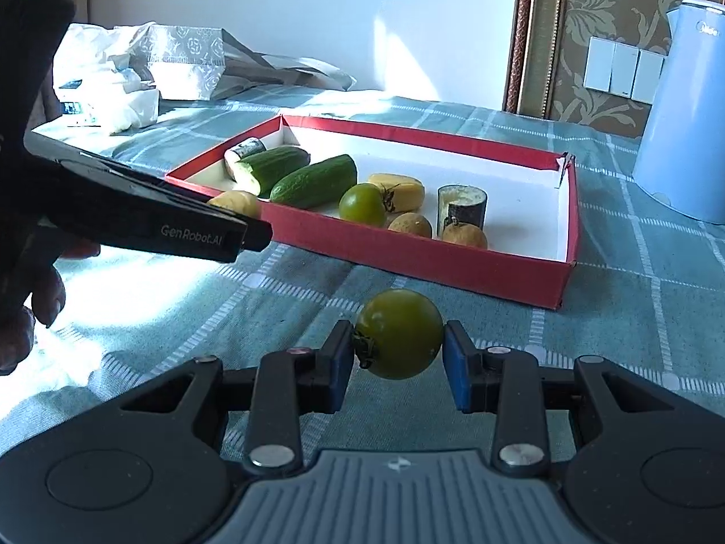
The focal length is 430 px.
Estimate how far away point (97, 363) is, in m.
0.185
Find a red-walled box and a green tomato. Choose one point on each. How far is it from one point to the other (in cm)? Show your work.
Red-walled box: pixel (532, 197), depth ≈ 37.2 cm
Green tomato: pixel (400, 326), depth ≈ 13.2 cm
Difference across the image ≈ 13.5 cm
Depth difference = 37.2 - 13.2 = 24.0 cm
Straight-line distance = √(difference across the image² + depth difference²) = √(13.5² + 24.0²) = 27.5 cm
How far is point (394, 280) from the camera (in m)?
0.274
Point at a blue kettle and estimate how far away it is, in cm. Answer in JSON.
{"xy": [700, 161], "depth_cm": 36.1}
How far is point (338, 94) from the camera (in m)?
0.664
